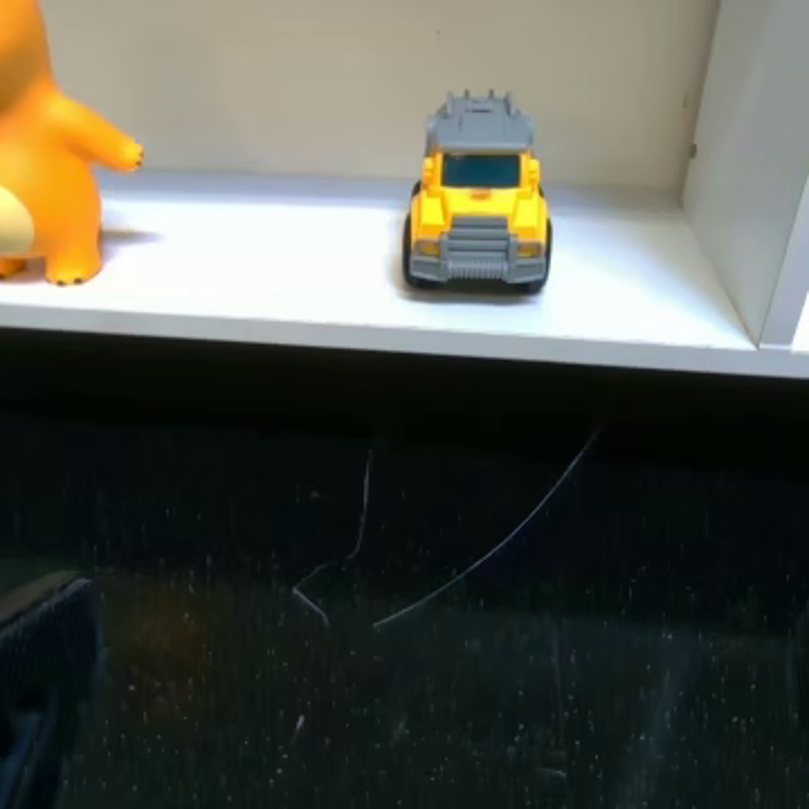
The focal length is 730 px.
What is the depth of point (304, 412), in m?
0.41
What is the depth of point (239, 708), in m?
0.26
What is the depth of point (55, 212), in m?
0.31
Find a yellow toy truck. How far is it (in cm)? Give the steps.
Pixel: (479, 225)
Edge pixels: (414, 189), (542, 194)
Span in pixels = √((542 − 414)² + (194 − 189)²) = 128 px
Physical span ≈ 5.2 cm
Depth = focal length × physical span ÷ span in pixels = 730 × 5.2 ÷ 128 = 29.7 cm
